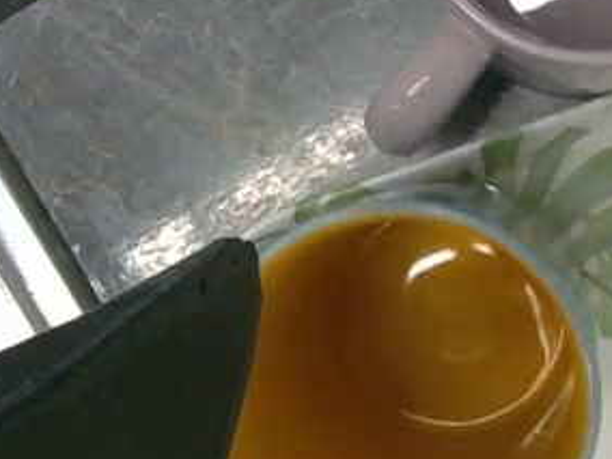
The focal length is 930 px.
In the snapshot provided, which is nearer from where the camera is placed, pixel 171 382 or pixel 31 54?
pixel 171 382

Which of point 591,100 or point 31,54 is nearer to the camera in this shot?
point 591,100

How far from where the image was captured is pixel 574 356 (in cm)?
19.4

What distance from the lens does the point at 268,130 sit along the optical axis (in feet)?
1.047

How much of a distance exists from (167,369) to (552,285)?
0.093 m

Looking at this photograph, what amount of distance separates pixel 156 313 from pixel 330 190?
198mm

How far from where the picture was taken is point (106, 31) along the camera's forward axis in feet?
1.077

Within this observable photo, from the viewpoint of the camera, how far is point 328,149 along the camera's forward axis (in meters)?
0.315

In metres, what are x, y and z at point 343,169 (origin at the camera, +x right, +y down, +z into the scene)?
(0.013, -0.020, 0.314)

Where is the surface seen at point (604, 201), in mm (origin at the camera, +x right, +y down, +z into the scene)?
(96, -8, 290)

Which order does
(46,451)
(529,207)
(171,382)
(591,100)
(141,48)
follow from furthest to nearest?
(141,48)
(529,207)
(591,100)
(171,382)
(46,451)

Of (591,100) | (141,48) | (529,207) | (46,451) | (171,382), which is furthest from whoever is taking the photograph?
(141,48)

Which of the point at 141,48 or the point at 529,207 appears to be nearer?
the point at 529,207

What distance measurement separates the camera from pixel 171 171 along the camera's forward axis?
32.9 cm

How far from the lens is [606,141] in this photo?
28.8 cm

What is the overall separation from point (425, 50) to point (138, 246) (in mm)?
142

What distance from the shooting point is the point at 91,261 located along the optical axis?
0.339 metres

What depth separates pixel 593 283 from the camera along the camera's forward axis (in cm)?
29.4

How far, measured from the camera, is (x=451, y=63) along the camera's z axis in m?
0.228

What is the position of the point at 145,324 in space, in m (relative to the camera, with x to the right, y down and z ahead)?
(-0.018, 0.011, 0.116)

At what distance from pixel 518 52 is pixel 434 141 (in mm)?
89

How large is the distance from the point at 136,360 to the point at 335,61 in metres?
0.211

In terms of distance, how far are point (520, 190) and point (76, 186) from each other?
14.9cm
